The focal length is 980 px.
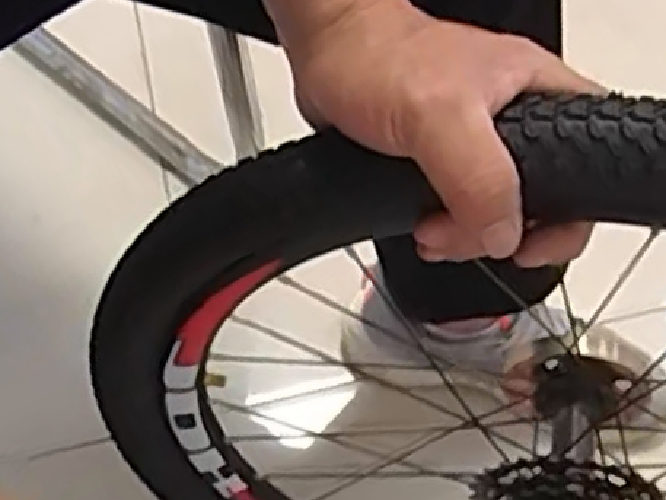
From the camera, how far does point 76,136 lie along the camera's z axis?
106.2 centimetres

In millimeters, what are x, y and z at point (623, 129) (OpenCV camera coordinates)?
(108, -45, 353)

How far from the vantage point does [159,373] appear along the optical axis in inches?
21.41

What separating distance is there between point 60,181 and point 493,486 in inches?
25.69

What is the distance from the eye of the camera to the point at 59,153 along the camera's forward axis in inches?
41.48

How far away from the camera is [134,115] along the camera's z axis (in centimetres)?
100.5

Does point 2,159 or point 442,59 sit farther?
point 2,159

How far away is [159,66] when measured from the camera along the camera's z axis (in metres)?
1.084

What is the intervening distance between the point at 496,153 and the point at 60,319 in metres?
0.719

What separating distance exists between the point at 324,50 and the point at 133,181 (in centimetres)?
71.3

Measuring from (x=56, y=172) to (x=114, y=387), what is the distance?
21.57 inches

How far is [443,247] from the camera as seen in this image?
401 mm

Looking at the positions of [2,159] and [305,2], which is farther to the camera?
[2,159]

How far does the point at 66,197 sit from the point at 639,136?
0.788m

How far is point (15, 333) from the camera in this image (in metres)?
0.970

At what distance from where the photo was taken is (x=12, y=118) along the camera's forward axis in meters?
1.051

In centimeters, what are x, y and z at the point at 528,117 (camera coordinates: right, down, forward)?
(7.4, -5.0, 36.3)

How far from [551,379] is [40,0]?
0.353m

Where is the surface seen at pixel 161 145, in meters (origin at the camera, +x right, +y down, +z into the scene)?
(-0.166, -0.105, 0.980)

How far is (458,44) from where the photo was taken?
0.373 meters
